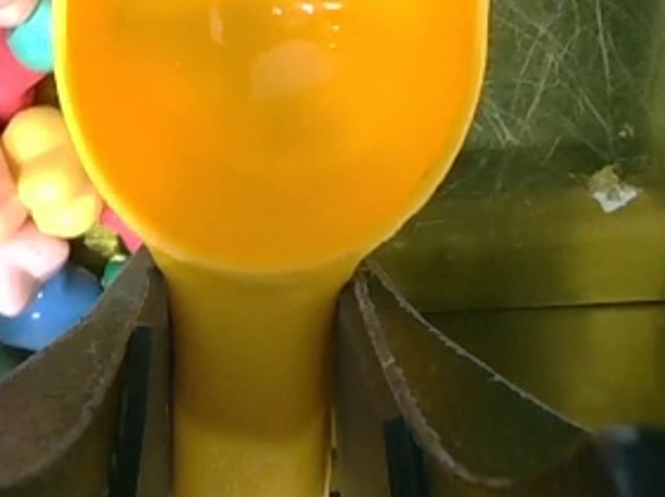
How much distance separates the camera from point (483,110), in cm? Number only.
19.2

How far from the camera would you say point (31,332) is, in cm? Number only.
17.0

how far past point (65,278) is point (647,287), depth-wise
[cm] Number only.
4.8

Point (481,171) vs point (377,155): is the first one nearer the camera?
no

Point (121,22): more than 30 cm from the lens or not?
no

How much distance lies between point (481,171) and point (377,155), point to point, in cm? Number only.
8.0

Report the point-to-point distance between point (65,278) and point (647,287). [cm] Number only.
12.9

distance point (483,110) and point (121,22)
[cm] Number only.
9.0

